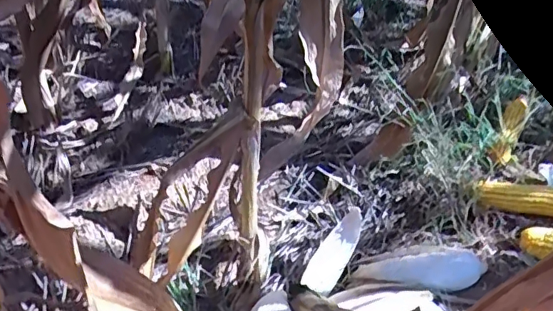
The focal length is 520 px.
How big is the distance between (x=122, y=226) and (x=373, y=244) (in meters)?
0.452

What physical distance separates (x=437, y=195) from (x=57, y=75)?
0.867 meters

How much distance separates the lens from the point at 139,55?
3.690 feet

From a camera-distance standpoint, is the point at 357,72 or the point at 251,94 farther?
the point at 357,72

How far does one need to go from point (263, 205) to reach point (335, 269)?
0.688 ft

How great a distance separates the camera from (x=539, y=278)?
23.5cm

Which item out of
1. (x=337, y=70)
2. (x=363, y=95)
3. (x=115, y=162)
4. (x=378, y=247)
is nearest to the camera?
(x=337, y=70)

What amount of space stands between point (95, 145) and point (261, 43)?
591 millimetres

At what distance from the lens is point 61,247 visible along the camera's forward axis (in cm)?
43.9

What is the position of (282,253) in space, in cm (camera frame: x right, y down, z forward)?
(1.1, 17.7, 93.3)

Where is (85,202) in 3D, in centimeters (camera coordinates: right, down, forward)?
(-36.0, 8.9, 97.2)

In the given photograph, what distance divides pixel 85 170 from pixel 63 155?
69 millimetres

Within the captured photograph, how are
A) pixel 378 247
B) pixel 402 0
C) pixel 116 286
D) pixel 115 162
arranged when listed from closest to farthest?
1. pixel 116 286
2. pixel 378 247
3. pixel 115 162
4. pixel 402 0

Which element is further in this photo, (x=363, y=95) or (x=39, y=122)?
(x=363, y=95)

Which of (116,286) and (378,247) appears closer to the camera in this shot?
(116,286)

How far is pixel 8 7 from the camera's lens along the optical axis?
0.449 m

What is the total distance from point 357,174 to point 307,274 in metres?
0.291

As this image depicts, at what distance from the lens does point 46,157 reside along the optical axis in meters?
0.930

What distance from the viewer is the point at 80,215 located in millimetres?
955

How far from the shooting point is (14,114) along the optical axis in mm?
1092

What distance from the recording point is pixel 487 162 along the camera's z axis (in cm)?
88.4

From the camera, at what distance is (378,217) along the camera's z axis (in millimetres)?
984

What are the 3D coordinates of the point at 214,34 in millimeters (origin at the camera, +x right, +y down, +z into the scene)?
(-70, -136, 582)
